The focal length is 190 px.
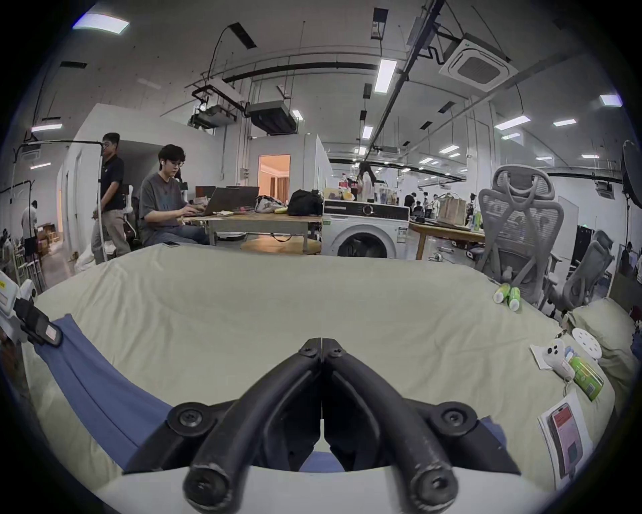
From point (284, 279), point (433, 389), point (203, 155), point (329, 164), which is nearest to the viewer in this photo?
point (433, 389)

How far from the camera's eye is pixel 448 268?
2.706 feet

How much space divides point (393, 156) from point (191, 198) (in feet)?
25.290

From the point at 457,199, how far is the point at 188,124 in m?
6.605

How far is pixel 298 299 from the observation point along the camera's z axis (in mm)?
498

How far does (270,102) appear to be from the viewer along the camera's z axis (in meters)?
3.892

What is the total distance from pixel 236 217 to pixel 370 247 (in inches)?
35.62

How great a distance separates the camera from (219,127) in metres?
4.678

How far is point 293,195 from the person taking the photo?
1214 millimetres

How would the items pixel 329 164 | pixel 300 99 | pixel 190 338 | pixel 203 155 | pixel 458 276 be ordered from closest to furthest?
pixel 190 338
pixel 458 276
pixel 203 155
pixel 300 99
pixel 329 164

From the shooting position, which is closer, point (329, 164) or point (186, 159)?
point (186, 159)

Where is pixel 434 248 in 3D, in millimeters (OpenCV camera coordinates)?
(2693, -207, 3979)

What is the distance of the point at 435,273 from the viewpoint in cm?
74.7

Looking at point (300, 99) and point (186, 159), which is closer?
point (186, 159)

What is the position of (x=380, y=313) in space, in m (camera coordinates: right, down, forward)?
(0.146, 0.139, 0.442)

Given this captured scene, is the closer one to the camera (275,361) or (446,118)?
(275,361)

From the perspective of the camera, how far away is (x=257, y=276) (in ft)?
2.080

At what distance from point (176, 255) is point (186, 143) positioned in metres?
5.187

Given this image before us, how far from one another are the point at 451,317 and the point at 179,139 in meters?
6.017

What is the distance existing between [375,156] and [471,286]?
8081 mm

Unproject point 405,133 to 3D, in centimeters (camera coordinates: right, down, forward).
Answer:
(361.2, -526.5, 646.2)

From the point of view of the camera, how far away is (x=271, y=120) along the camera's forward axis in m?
4.353

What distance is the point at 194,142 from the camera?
3.985 metres
